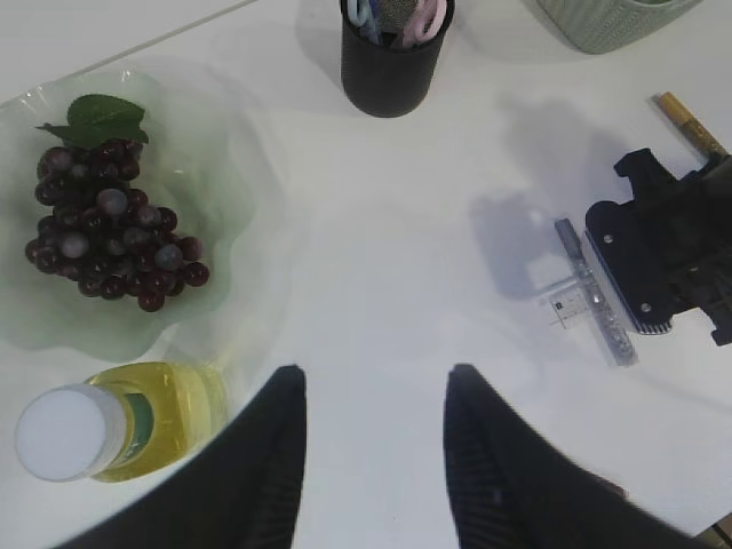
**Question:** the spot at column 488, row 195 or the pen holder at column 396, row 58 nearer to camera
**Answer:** The pen holder at column 396, row 58 is closer.

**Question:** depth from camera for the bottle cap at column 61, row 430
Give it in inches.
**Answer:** Around 9.4 inches.

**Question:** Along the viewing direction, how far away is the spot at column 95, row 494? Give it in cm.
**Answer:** Its depth is about 42.2 centimeters.

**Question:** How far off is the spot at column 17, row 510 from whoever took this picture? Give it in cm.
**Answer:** 41.7 centimeters, roughly.

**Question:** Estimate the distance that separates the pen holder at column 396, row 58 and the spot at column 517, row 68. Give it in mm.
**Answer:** Approximately 161 millimeters.

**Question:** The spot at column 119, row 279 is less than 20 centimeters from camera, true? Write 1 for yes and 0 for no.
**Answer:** 0

